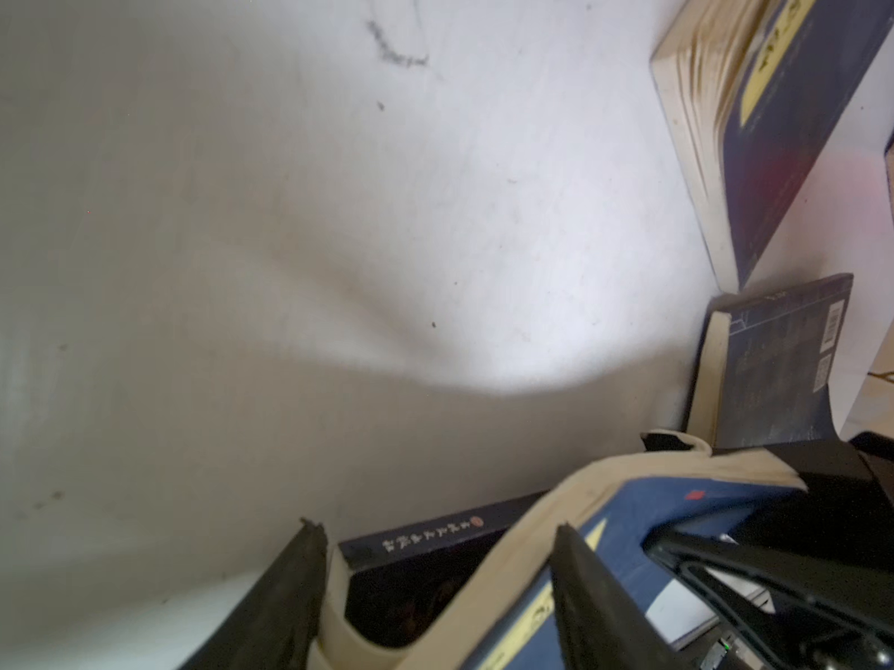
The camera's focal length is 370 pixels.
[request] If the photo were a map with north at the top, would the yellow label at 767,49 be south of the dark book at 760,401?
[reply] no
[request] When the yellow label at 767,49 is dragged toward the photo's centre, which side of it leads, left or right?
[reply] left
